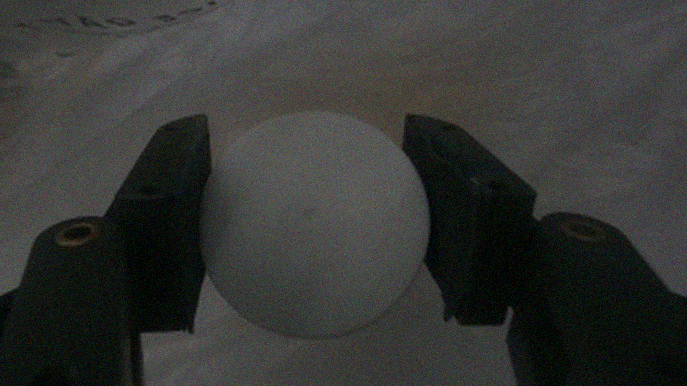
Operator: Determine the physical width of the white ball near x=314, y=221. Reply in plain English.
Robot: Maybe 0.045 m.
